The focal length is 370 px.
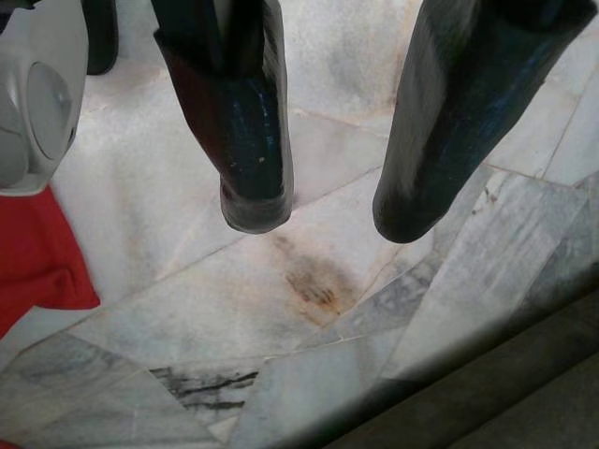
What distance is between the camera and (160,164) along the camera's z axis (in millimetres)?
529

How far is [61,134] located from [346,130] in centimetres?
42.7

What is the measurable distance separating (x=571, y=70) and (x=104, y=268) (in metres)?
0.889

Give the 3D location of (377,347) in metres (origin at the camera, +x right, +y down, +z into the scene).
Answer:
(0.161, 0.257, 0.803)

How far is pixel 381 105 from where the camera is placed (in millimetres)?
585

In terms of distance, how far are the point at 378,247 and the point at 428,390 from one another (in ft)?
1.100

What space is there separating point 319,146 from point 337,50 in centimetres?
14.2

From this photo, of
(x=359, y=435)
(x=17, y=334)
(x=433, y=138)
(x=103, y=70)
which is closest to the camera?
(x=433, y=138)

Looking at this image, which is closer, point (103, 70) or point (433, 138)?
point (433, 138)

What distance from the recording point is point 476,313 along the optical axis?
854 millimetres

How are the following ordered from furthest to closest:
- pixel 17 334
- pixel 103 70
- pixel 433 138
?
pixel 17 334, pixel 103 70, pixel 433 138

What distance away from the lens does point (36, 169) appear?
0.692ft

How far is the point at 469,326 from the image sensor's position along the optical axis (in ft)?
2.834

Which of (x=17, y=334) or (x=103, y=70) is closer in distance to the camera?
(x=103, y=70)

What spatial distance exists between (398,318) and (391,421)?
20.6cm

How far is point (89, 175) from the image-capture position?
1.668ft

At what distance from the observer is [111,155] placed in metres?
0.507

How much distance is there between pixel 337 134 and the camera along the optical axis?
584 mm

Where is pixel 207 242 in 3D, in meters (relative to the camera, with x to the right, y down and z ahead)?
(-0.155, 0.021, 0.597)

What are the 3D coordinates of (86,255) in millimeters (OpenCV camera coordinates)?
(-326, 39, 550)

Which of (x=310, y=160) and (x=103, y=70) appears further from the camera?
(x=310, y=160)

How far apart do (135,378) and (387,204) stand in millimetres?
706

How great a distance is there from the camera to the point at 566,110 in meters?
0.711
